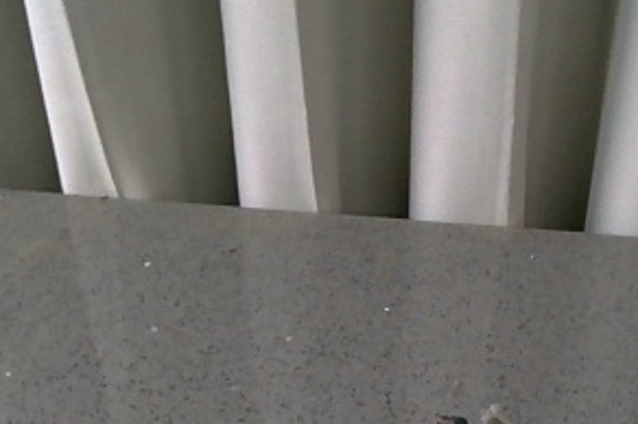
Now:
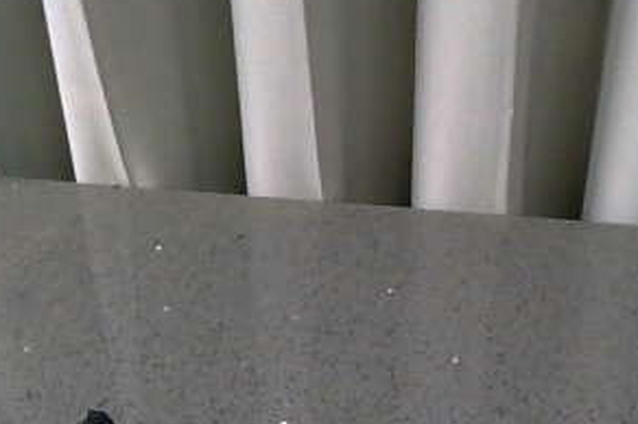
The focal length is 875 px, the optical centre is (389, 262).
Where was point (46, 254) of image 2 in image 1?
[31, 271]
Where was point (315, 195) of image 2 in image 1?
[310, 206]
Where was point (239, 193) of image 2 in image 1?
[231, 204]
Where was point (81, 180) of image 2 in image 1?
[68, 191]
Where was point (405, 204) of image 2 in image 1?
[403, 215]
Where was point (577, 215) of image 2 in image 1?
[581, 226]
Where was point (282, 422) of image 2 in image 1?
out of view
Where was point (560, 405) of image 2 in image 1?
out of view
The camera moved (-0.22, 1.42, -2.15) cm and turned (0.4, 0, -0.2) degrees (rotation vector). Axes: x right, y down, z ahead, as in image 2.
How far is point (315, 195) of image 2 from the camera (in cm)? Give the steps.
Same point in image 1: (310, 206)
Lens distortion: small
With the camera's turn undone = (310, 206) rotated by (-0.4, 0, 0.2) degrees = (310, 212)
Parallax in y = 212 - 195 = 17 px
Pixels from centre = 212 - 262 = -50 px
Depth = (focal length * move down - pixels from centre * move ahead) / parallax = (875 * 1.42 - (-50) * (-2.15)) / 17 = (1242.5 - 107.5) / 17 = 1135 / 17 = 66.8 cm
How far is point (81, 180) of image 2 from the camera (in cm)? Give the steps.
Same point in image 1: (68, 191)
Lens distortion: small
With the camera's turn undone = (68, 191) rotated by (-0.4, 0, 0.2) degrees = (68, 196)
Parallax in y = 196 - 180 = 16 px
Pixels from centre = 196 - 262 = -66 px
Depth = (focal length * move down - pixels from centre * move ahead) / parallax = (875 * 1.42 - (-66) * (-2.15)) / 16 = (1242.5 - 141.9) / 16 = 1100.6 / 16 = 68.8 cm
